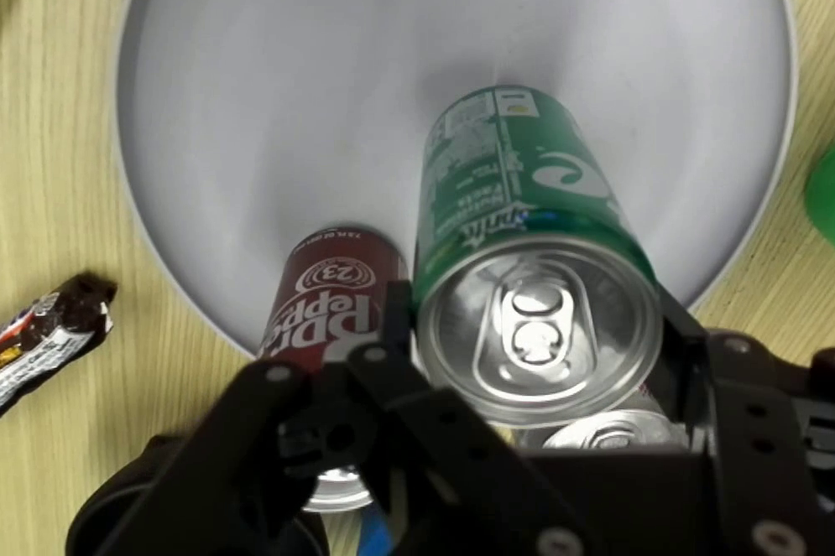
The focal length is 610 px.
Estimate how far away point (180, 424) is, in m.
0.33
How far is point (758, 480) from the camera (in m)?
0.08
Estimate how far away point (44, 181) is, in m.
0.26
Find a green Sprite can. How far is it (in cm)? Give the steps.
Location: (533, 282)
Edges: (417, 263), (640, 248)
Span in pixels = √((640 - 417)² + (263 - 248)²) = 224 px
Physical span ≈ 5.2 cm
Depth = focal length × physical span / span in pixels = 610 × 5.2 / 224 = 14.2 cm
